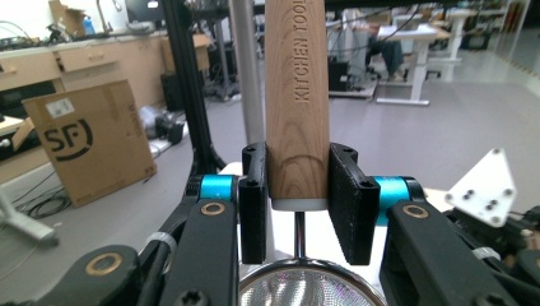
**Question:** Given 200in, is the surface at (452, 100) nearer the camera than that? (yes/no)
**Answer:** yes

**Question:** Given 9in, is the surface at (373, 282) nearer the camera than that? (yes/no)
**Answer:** no

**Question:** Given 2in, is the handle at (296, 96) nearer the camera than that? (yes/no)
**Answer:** no

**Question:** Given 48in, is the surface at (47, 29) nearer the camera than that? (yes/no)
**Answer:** no

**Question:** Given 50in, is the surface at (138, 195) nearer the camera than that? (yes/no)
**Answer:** no

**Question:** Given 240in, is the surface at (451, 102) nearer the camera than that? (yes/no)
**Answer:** yes

